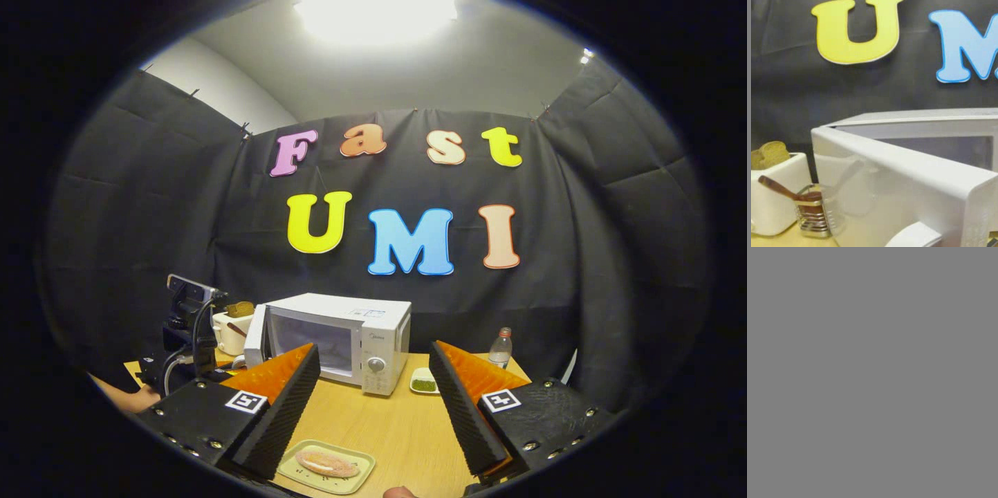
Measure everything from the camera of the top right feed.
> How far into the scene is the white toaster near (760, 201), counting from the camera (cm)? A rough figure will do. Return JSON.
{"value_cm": 45}
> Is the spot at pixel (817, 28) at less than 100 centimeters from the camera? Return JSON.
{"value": true}
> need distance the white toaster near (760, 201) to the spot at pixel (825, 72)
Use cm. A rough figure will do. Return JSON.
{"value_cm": 55}
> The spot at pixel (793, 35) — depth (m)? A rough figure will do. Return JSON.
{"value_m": 0.83}
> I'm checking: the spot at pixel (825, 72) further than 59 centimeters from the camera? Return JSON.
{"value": true}
